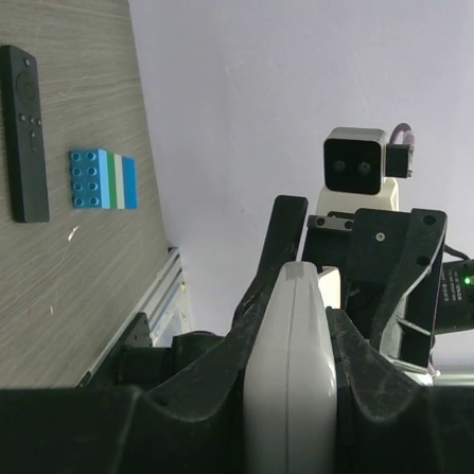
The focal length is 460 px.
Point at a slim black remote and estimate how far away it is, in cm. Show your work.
Location: (18, 73)
Endpoints: (16, 46), (31, 222)
Size in pixels = sqrt((31 - 16)^2 + (222 - 46)^2) = 177 px
Physical size ≈ 15.0 cm
Distance from the camera = focal length * physical size / size in pixels = 460 * 15.0 / 177 = 39.0 cm
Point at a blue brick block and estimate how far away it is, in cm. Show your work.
Location: (87, 159)
Endpoints: (88, 151), (88, 208)
Size in pixels = 208 - 151 = 57 px
Physical size ≈ 6.1 cm
Distance from the camera = focal length * physical size / size in pixels = 460 * 6.1 / 57 = 49.2 cm
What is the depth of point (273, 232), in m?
0.293
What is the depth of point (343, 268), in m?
0.313
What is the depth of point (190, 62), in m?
0.710
